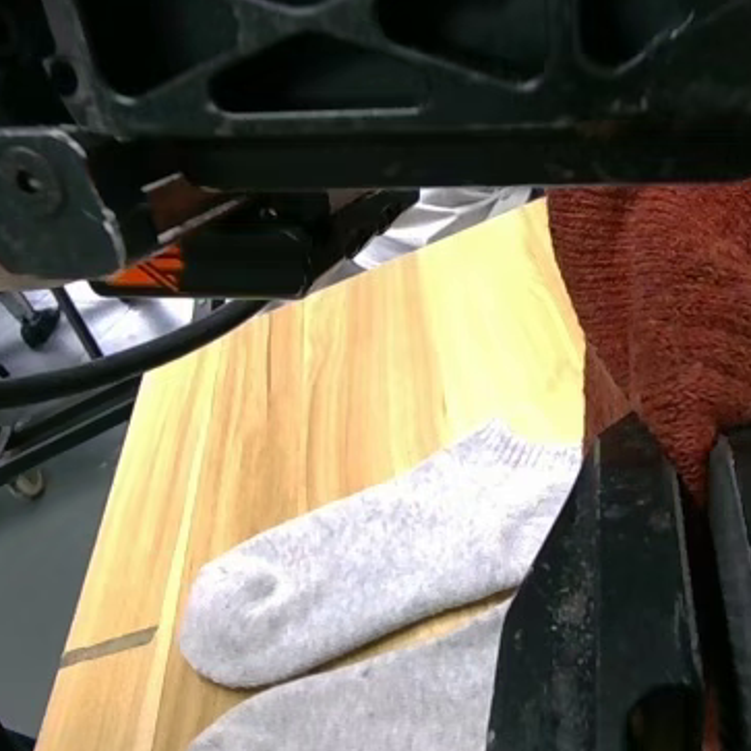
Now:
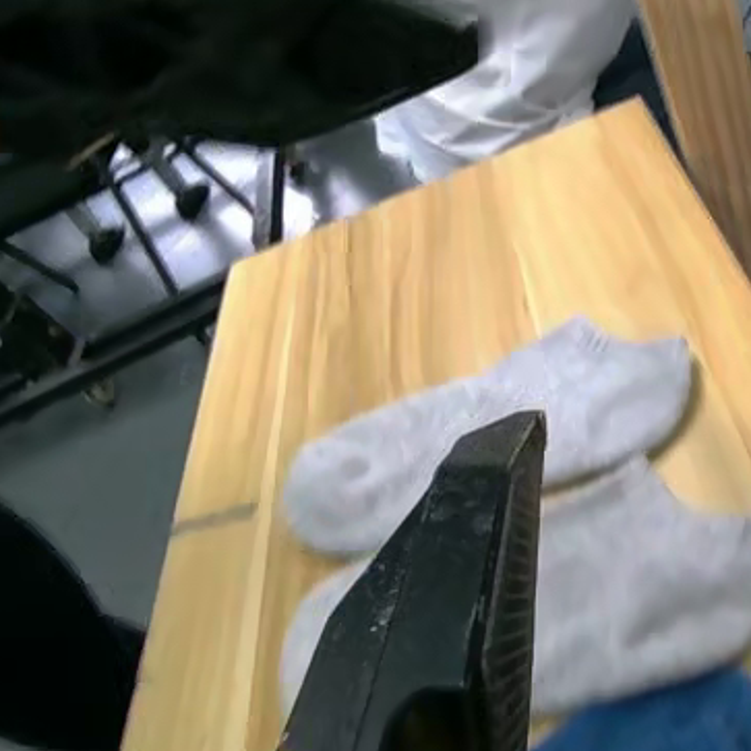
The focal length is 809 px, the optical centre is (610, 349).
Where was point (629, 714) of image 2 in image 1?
out of view
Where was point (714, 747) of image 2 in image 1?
out of view
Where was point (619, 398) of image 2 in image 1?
[535, 506]
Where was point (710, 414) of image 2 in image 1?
hidden
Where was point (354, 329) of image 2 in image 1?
[270, 433]
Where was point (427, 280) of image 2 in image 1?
[346, 379]
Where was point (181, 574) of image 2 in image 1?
[67, 710]
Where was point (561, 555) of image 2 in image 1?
[471, 681]
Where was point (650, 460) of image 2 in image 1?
hidden
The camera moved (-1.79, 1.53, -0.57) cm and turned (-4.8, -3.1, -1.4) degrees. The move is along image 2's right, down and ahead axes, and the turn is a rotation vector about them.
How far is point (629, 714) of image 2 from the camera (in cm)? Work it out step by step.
Match in image 1: out of view, so can't triangulate
Estimated depth ≈ 25.6 cm
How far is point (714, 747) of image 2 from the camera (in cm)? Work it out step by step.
Match in image 1: out of view, so can't triangulate
Estimated depth ≈ 24.1 cm
